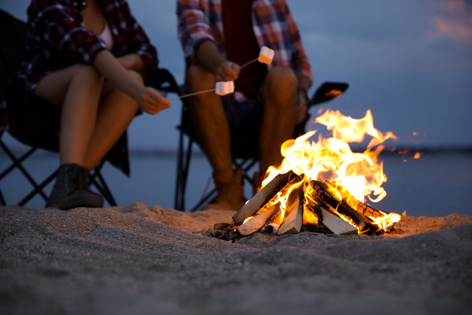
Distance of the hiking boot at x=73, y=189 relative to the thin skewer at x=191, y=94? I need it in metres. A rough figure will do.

0.5 m.

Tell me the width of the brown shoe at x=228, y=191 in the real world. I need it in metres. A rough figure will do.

0.1 m.

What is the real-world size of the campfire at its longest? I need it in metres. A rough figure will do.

0.6 m.

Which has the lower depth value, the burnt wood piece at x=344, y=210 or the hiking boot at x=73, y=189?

The burnt wood piece.

